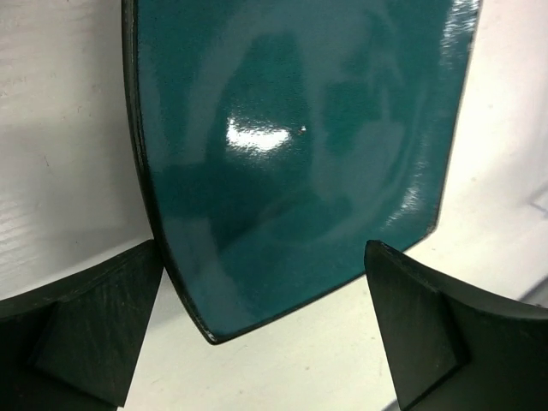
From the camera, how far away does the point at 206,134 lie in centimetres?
14.3

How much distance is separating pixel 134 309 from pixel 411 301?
0.094 meters

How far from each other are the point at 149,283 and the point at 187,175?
0.157 feet

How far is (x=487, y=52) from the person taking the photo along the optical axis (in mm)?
238

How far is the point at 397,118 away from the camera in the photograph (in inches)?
8.04

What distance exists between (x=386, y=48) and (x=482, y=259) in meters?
0.296

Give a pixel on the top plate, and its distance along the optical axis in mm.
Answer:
(291,154), 172 mm

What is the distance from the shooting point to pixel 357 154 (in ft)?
0.645

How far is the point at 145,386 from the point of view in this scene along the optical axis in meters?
0.198

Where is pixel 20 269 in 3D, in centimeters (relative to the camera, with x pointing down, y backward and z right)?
(2.5, -13.8, -10.7)

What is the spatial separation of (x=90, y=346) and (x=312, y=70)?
0.475 ft

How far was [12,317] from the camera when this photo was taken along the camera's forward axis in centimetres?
6.6

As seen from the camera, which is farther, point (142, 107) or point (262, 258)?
point (262, 258)

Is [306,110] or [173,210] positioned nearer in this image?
[173,210]

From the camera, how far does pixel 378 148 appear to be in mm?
204

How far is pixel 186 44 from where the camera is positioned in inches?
4.99

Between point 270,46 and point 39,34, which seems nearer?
point 39,34

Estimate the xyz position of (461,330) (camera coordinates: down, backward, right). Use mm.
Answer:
(26, -72, 40)
